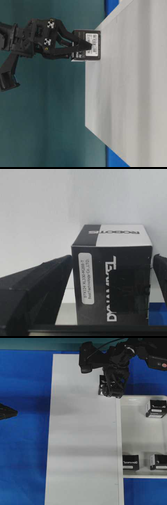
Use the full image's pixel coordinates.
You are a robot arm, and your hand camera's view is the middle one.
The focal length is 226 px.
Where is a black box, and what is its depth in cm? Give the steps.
Pixel: (113, 283)
Opposite edges: (73, 274), (150, 274)
Size in pixels = 150 − 73 = 77 px
Actual size ≈ 4.7 cm
Distance = focal length × actual size / size in pixels = 226 × 4.7 / 77 = 13.8 cm
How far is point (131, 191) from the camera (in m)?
0.170
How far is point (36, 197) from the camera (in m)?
0.174
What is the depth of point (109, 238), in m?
0.145
